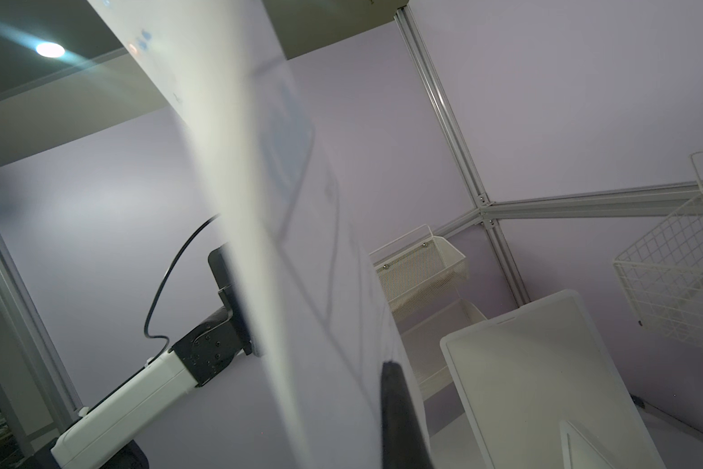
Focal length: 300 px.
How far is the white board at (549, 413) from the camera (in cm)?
43.2
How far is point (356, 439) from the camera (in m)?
0.065
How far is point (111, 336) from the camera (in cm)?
65.1
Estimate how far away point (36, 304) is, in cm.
62.8
